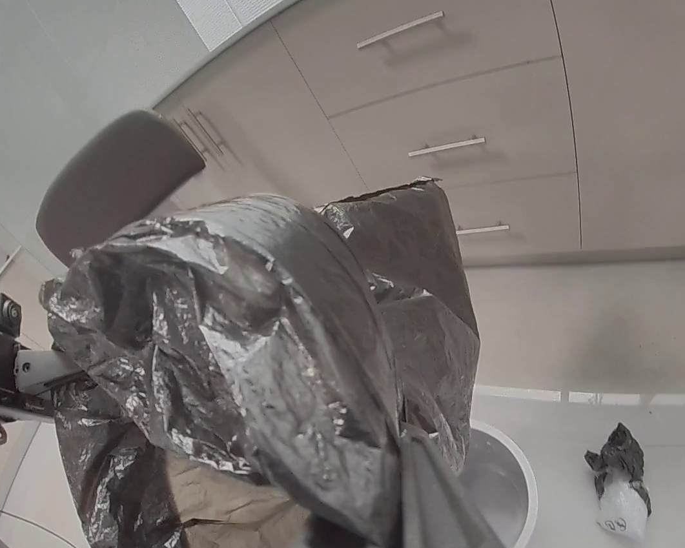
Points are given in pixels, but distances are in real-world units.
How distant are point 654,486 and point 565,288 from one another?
19.34 inches

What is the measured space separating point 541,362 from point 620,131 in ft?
1.637

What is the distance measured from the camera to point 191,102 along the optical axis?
0.744 metres

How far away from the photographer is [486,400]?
2.191ft

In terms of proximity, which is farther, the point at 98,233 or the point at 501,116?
the point at 98,233

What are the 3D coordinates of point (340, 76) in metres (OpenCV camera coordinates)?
(-0.011, -0.357, 0.551)

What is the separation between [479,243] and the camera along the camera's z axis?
2.488 feet

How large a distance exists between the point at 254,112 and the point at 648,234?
902 millimetres

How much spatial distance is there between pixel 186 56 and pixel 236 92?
0.757 metres

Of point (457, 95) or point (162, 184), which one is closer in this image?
point (457, 95)

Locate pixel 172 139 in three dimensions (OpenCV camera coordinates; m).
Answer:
(-0.363, -0.274, 0.636)

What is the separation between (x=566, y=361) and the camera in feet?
2.028

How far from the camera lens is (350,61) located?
51.8 centimetres

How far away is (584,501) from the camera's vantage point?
1.434 ft

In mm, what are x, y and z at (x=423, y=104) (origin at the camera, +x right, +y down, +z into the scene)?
(138, -299, 532)

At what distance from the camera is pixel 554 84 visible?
1.323 ft

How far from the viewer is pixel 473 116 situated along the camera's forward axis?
1.673 feet

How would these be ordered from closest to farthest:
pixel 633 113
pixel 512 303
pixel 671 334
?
pixel 633 113
pixel 671 334
pixel 512 303

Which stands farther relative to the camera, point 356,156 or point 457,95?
point 356,156

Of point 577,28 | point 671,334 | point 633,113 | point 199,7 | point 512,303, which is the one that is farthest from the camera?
point 199,7

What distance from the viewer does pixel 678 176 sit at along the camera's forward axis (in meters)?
0.396

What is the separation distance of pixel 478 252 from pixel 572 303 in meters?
0.265

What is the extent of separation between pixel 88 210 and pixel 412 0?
0.732m
